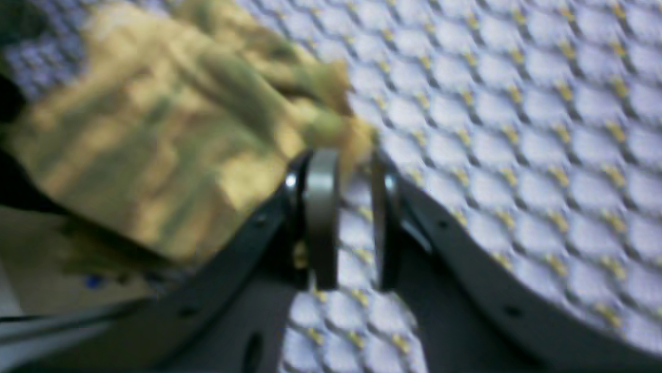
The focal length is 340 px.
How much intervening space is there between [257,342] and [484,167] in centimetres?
17.1

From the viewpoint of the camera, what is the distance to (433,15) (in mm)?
222

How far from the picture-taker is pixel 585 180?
18.0cm

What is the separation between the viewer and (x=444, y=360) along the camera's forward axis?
2.87 inches

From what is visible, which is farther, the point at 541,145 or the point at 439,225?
the point at 541,145

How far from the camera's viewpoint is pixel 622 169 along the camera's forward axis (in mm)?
176

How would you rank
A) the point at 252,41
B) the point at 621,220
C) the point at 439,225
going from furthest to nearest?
the point at 252,41
the point at 621,220
the point at 439,225

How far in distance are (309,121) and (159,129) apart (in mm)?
92

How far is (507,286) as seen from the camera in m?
0.061

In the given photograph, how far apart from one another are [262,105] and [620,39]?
0.214 metres

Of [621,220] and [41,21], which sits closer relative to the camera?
[621,220]

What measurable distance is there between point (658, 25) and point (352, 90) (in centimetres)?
18.4

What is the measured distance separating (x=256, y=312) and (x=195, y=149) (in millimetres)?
156

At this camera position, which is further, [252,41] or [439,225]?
[252,41]

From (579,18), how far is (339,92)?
15.3 cm

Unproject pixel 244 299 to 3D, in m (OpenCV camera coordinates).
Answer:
(-0.017, 0.022, 0.066)

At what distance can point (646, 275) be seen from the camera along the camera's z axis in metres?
0.165

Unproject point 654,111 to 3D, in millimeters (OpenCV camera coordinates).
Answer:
(182, -42, 176)

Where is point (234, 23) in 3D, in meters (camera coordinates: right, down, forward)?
(-0.069, -0.118, 0.250)

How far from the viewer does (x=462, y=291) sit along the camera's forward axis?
6.1cm

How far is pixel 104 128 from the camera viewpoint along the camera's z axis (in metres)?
0.216

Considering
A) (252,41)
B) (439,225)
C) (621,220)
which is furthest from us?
(252,41)

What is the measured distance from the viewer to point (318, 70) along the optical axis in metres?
0.223
